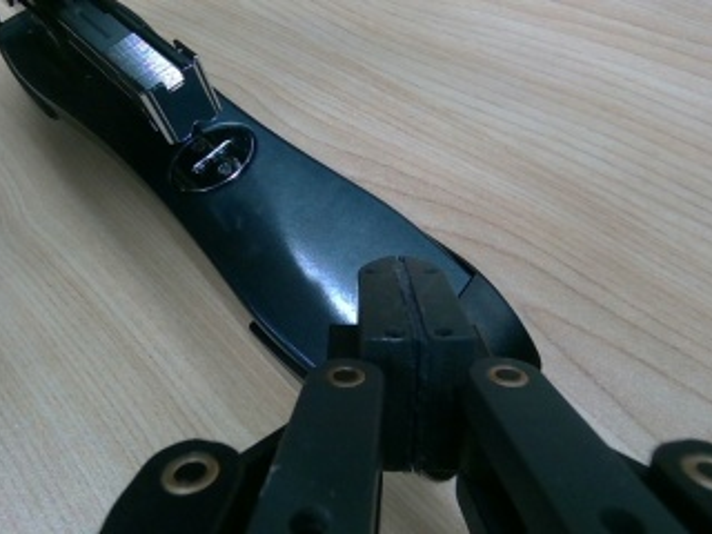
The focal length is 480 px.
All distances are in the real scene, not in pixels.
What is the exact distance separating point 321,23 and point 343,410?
180 millimetres

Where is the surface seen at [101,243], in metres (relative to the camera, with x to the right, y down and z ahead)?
(-0.083, -0.008, 0.156)

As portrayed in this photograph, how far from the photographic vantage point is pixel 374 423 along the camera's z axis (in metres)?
0.061

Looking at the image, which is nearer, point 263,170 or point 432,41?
point 263,170

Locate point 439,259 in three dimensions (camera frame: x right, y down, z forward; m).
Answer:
(0.019, -0.002, 0.113)

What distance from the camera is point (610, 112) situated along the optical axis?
0.158 meters

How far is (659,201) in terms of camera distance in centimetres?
14.0

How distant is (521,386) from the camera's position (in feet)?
0.225

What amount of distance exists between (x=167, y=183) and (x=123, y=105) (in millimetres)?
35

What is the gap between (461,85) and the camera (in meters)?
0.172

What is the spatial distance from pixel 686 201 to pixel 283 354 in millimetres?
122

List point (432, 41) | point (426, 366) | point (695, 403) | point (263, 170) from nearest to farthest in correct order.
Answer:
1. point (426, 366)
2. point (695, 403)
3. point (263, 170)
4. point (432, 41)

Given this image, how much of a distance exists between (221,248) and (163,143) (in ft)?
0.134

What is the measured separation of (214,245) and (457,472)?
93 millimetres

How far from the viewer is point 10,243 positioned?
6.33 inches

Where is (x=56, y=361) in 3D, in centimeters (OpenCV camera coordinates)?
(-8.6, 2.7, 13.8)

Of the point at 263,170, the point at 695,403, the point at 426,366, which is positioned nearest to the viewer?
the point at 426,366

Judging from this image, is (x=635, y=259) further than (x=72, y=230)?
No

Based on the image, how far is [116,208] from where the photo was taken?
0.163m

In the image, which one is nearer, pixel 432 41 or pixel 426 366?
pixel 426 366

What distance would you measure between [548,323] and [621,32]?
0.121 metres

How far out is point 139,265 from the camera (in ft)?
0.493

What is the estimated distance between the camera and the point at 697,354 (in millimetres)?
118
